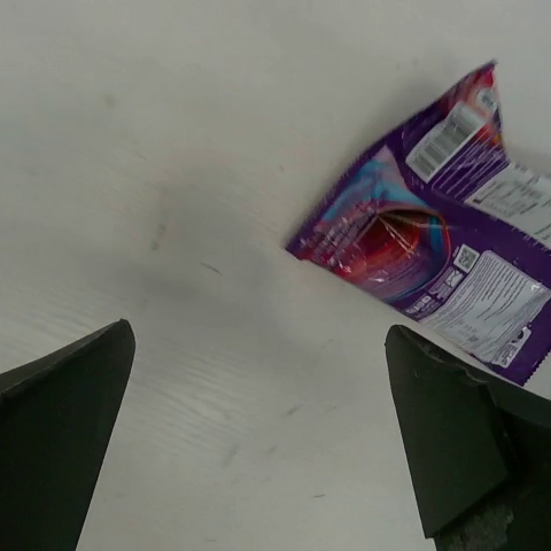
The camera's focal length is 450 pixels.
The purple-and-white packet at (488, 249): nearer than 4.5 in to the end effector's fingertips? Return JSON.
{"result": false}
